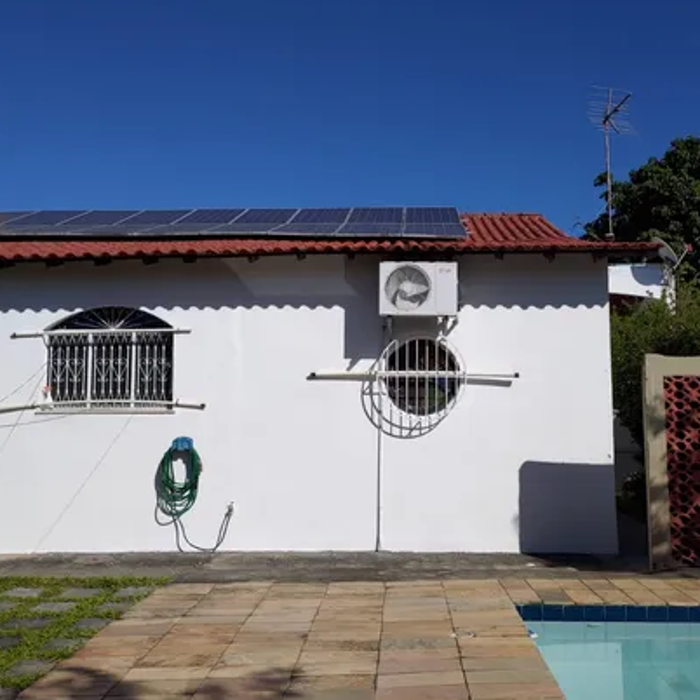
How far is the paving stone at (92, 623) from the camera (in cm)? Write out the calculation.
Edges: (74, 623), (109, 623)
Actual size ≈ 28.8 cm
Size in the image = 109 − 74 = 35 px
Focal length ≈ 760 px
Distance = focal length × actual size / size in the image = 760 × 28.8 / 35 = 625.4 cm
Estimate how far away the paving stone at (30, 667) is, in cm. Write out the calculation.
Edges: (7, 670), (53, 666)
Actual size ≈ 31.4 cm
Size in the image = √((53 − 7)² + (670 − 666)²) = 46 px
Distance = focal length × actual size / size in the image = 760 × 31.4 / 46 = 518.8 cm
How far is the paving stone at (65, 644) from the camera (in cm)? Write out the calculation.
Edges: (45, 644), (81, 643)
Actual size ≈ 26.8 cm
Size in the image = √((81 − 45)² + (644 − 643)²) = 36 px
Distance = focal length × actual size / size in the image = 760 × 26.8 / 36 = 565.8 cm
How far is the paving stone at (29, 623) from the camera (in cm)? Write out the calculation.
Edges: (3, 624), (51, 621)
Actual size ≈ 39.2 cm
Size in the image = √((51 − 3)² + (624 − 621)²) = 48 px
Distance = focal length × actual size / size in the image = 760 × 39.2 / 48 = 620.7 cm
